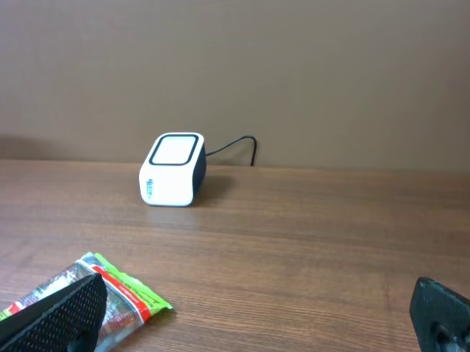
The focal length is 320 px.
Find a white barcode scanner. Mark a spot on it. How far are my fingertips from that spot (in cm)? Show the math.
Where the fingertips would meet: pixel (257, 291), depth: about 9.5 cm
White barcode scanner: pixel (173, 169), depth: about 49.7 cm
Forward = object depth - fingertip depth = 49.7 - 9.5 = 40.2 cm
Right of the fingertips: about -13.2 cm
Down from the fingertips: about -4.3 cm
Distance = sqrt(forward^2 + right^2 + down^2) = sqrt(40.2^2 + (-13.2)^2 + (-4.3)^2) = 42.5 cm
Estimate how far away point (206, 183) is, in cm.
58.5
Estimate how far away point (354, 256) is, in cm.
38.6
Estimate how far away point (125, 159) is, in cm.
70.1
